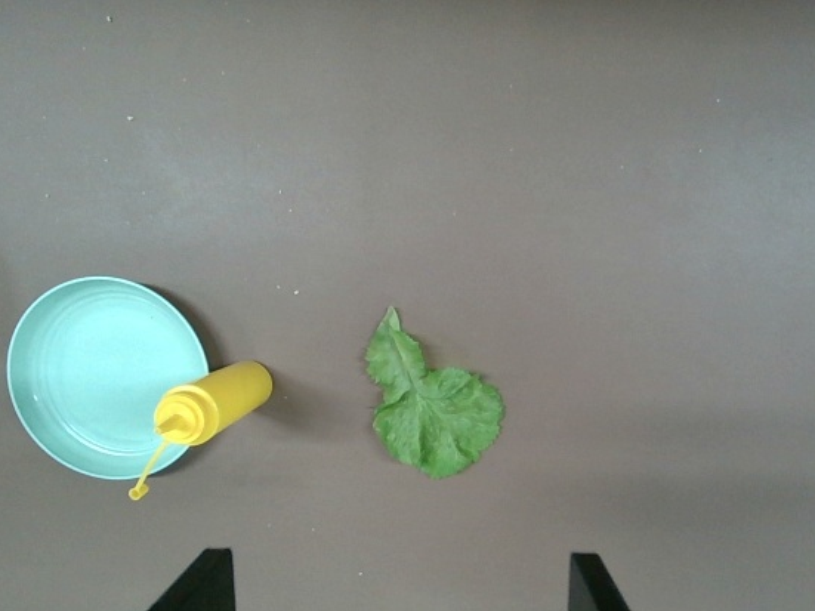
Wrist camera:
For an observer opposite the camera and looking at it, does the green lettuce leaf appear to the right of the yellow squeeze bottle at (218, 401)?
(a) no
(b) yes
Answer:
a
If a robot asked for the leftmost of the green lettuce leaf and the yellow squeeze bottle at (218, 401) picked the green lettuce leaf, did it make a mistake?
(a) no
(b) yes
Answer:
b
